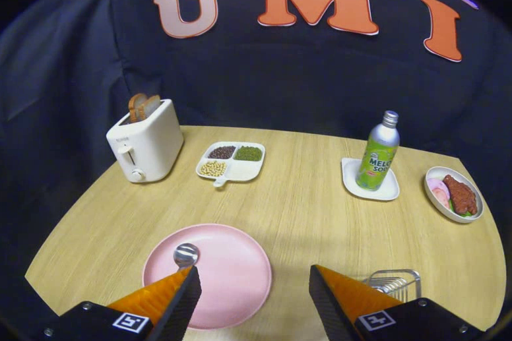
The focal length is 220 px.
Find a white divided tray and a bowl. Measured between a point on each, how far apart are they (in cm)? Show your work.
White divided tray: pixel (247, 170), depth ≈ 49.2 cm
Bowl: pixel (431, 192), depth ≈ 36.3 cm
Gap across the image ≈ 41.7 cm
Depth gap = 49.2 − 36.3 = 12.9 cm
Total distance = √(gap across the image² + depth gap²) = √(41.7² + 12.9²) = 43.6 cm
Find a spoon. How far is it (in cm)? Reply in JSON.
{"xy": [186, 254], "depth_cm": 32.0}
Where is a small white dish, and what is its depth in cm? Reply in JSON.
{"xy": [352, 179], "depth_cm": 45.7}
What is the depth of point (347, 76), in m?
0.525
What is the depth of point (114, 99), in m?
0.734
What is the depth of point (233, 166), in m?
0.505
